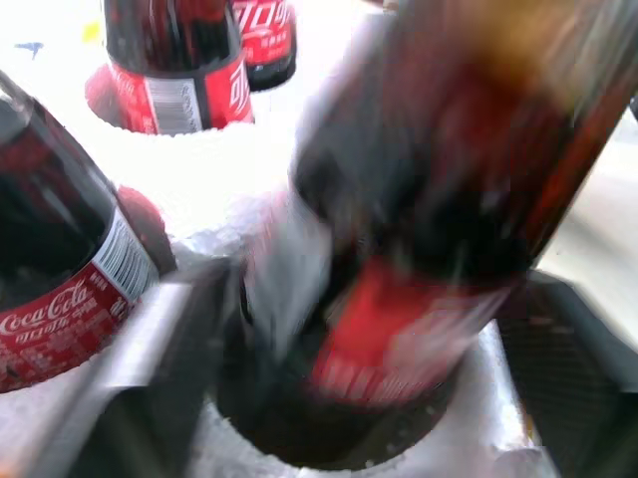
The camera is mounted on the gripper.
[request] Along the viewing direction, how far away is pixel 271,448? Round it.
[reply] 8 centimeters
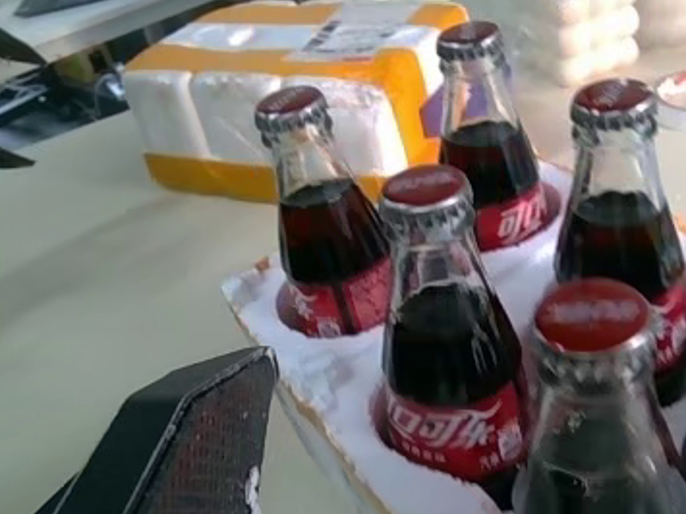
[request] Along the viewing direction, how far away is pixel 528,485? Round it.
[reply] 19 centimeters
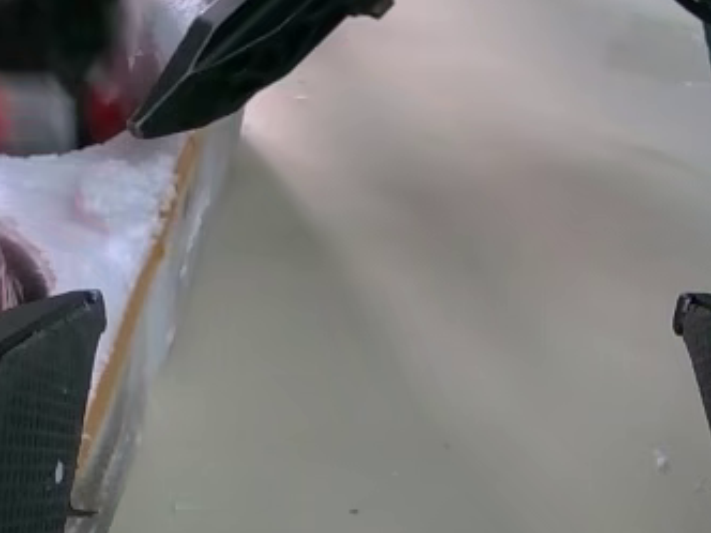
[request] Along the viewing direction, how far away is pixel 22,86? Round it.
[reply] 21 centimeters
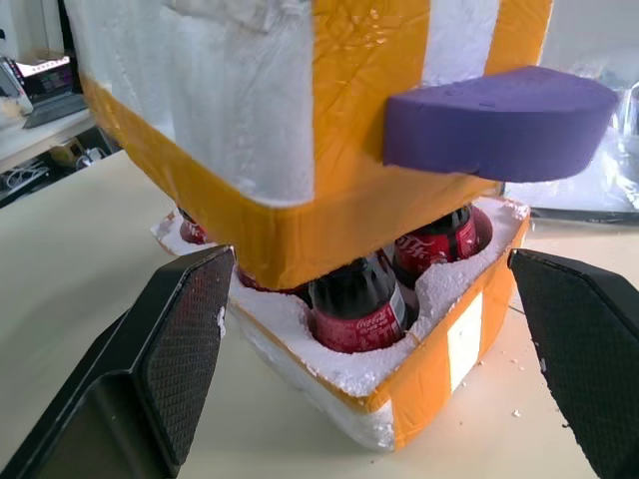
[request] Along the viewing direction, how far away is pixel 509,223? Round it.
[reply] 24 centimeters
